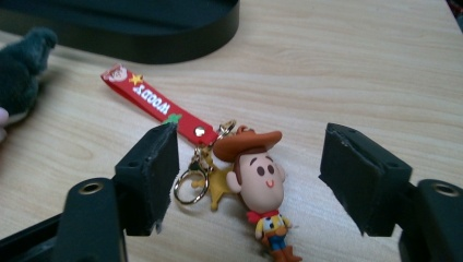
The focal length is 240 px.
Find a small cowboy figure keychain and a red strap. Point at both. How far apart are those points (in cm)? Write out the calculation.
Small cowboy figure keychain: pixel (256, 177), depth: about 12.1 cm
Red strap: pixel (126, 82), depth: about 17.7 cm
Offset in the image plane: about 10.9 cm
Depth offset = 17.7 - 12.1 = 5.6 cm
Total distance = sqrt(offset in the image plane^2 + depth offset^2) = sqrt(10.9^2 + 5.6^2) = 12.3 cm
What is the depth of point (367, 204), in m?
0.071
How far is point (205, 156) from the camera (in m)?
0.143
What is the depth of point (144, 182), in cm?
6.7
